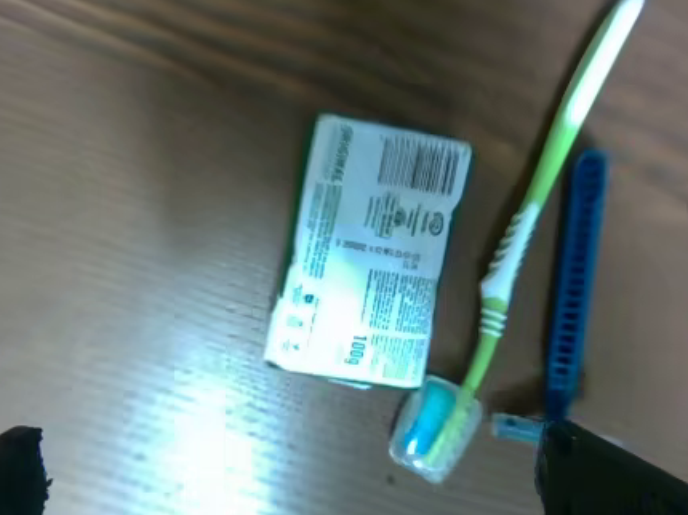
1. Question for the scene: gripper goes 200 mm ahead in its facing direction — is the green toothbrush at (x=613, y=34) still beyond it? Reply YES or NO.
NO
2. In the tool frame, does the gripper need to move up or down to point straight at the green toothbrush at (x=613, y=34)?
up
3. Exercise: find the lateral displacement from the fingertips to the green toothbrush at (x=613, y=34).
120 mm to the right
